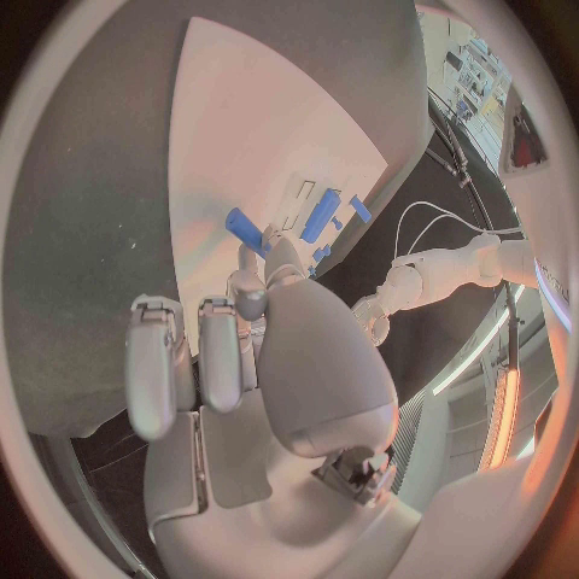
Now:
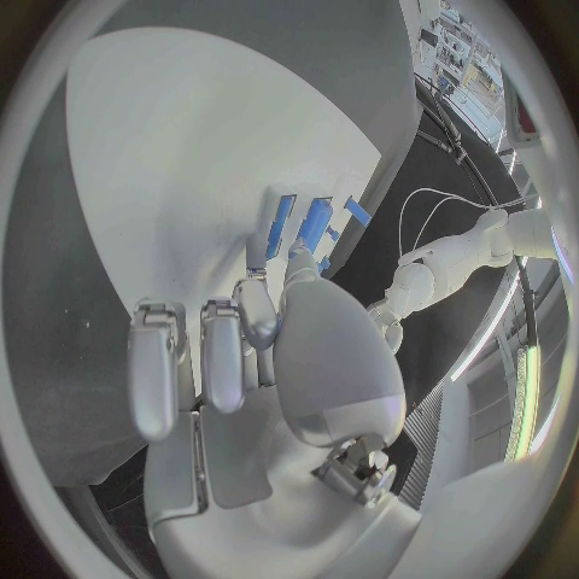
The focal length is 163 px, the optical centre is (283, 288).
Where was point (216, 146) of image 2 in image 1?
[270, 136]
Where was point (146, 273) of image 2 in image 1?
[200, 214]
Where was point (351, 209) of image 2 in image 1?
[355, 206]
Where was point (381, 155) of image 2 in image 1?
[388, 164]
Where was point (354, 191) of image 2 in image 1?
[359, 191]
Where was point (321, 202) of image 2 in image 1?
[332, 192]
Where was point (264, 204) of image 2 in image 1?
[291, 185]
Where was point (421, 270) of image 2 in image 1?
[411, 273]
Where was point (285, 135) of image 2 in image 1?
[314, 138]
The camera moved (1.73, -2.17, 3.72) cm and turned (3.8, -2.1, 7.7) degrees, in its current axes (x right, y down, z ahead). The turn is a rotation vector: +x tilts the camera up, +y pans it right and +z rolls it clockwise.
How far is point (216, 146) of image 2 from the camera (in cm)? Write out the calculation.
Match in image 1: (270, 136)
Lens distortion: too large to triangulate
Depth ~ 6.6 cm
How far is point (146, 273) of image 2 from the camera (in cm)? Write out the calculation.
Match in image 1: (200, 214)
Lens distortion: too large to triangulate
Depth ~ 7.6 cm
